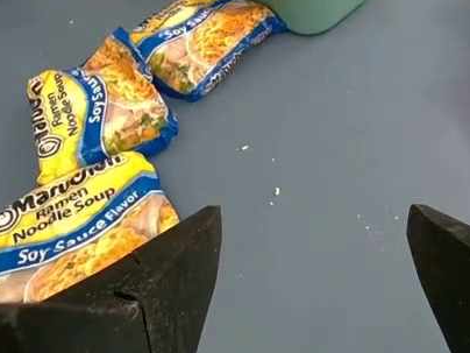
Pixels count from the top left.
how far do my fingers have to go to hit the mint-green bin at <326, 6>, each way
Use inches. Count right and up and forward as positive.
(+0.9, +2.6, +11.3)
